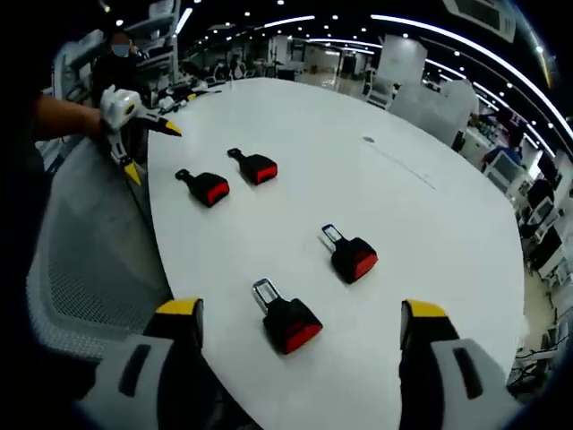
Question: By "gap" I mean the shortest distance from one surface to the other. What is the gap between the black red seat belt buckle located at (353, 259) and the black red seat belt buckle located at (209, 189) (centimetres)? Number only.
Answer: 16

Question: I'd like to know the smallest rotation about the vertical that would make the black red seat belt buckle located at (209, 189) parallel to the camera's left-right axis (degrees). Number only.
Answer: 36

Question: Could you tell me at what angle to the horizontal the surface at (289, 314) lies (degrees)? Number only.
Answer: 23

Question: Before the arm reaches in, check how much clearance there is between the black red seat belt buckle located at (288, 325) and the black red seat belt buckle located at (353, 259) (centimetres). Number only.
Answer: 6

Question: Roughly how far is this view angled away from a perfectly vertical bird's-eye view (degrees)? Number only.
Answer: 42

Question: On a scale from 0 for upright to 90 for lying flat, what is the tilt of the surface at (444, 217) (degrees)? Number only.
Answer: 90

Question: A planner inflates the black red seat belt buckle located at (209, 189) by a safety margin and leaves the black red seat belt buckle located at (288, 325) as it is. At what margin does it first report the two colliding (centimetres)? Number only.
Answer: 15

